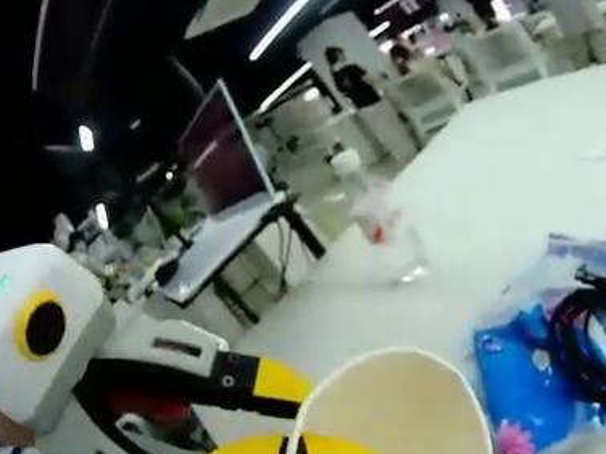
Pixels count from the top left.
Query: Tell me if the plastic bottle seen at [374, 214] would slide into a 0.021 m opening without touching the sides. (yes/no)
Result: No
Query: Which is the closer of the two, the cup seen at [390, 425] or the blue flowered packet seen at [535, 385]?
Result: The cup
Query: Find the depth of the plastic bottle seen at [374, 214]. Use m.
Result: 0.381 m
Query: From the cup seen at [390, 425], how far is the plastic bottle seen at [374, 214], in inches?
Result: 11.6 in
